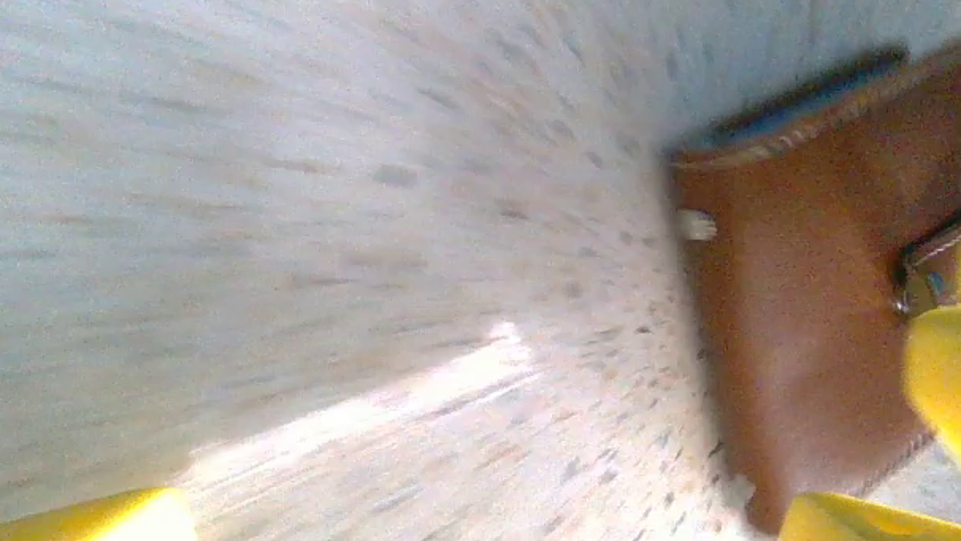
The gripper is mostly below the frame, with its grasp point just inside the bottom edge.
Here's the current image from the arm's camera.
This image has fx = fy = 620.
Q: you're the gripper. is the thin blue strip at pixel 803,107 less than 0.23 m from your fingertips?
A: Yes
